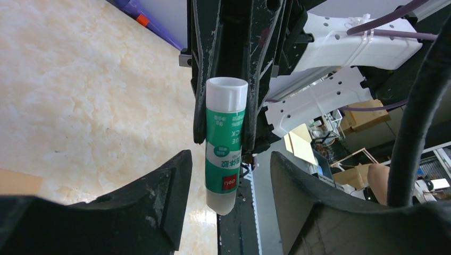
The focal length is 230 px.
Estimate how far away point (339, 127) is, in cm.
339.1
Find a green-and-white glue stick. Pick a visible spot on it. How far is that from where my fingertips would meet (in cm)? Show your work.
Where the fingertips would meet: pixel (229, 157), depth ≈ 14.9 cm
Green-and-white glue stick: pixel (226, 91), depth ≈ 10.1 cm
Ahead = object depth - fingertip depth = 10.1 - 14.9 = -4.8 cm
Right of the fingertips ≈ -0.1 cm
Down from the fingertips ≈ -3.5 cm
Total distance = √(ahead² + right² + down²) = √((-4.8)² + (-0.1)² + (-3.5)²) = 5.9 cm
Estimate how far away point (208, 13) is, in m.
0.126
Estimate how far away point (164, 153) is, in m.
0.449
